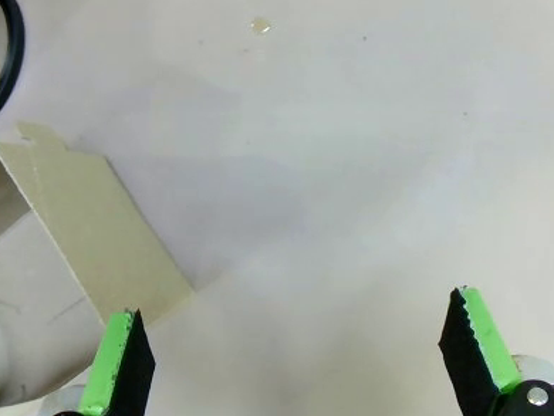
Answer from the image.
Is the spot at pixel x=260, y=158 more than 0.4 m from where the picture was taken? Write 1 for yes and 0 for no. 0
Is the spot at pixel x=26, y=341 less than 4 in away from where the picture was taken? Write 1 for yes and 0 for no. 0
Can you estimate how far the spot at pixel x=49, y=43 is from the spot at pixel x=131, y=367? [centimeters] 21.0 cm
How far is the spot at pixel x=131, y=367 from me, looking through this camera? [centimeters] 11.8 cm
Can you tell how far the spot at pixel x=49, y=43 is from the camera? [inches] 10.1 in
